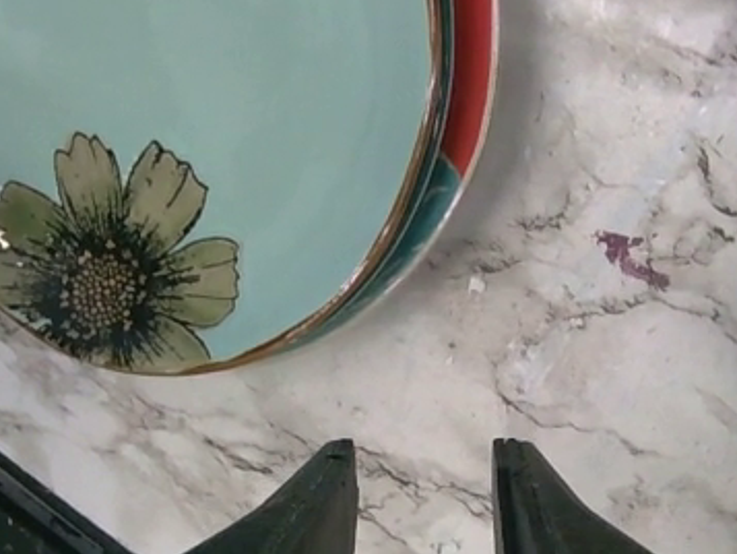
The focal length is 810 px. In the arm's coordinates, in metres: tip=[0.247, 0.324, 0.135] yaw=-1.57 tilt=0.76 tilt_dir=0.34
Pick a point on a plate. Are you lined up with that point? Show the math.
Plate: at (157, 83)
Spot straight below the gripper: (558, 355)
Gap right in the image ≈ -0.123 m
Gap up in the image ≈ 0.088 m
Image right, in the arm's axes = (cos(yaw), sin(yaw)) = (cos(-1.57), sin(-1.57)) = (0.001, -1.000)
Image up, in the arm's axes = (-sin(yaw), cos(yaw)) = (1.000, 0.001)
Move = gap right * image right + gap up * image up = -0.123 * (0.001, -1.000) + 0.088 * (1.000, 0.001) = (0.088, 0.123) m
New position = tip + move = (0.247, 0.324) + (0.088, 0.123) = (0.335, 0.447) m
Distance to move = sqrt(0.088^2 + 0.123^2) = 0.151 m
Lined up (within 0.02 m)? 0.151 >= 0.02, so no
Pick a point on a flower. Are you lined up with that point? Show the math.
Flower: at (89, 265)
Spot straight below the gripper: (558, 355)
Gap right in the image ≈ -0.152 m
Gap up in the image ≈ 0.030 m
Image right, in the arm's axes = (cos(yaw), sin(yaw)) = (cos(-1.57), sin(-1.57)) = (0.001, -1.000)
Image up, in the arm's axes = (-sin(yaw), cos(yaw)) = (1.000, 0.001)
Move = gap right * image right + gap up * image up = -0.152 * (0.001, -1.000) + 0.030 * (1.000, 0.001) = (0.030, 0.152) m
New position = tip + move = (0.247, 0.324) + (0.030, 0.152) = (0.277, 0.476) m
Distance to move = sqrt(0.030^2 + 0.152^2) = 0.155 m
Lined up (within 0.02 m)? 0.155 >= 0.02, so no
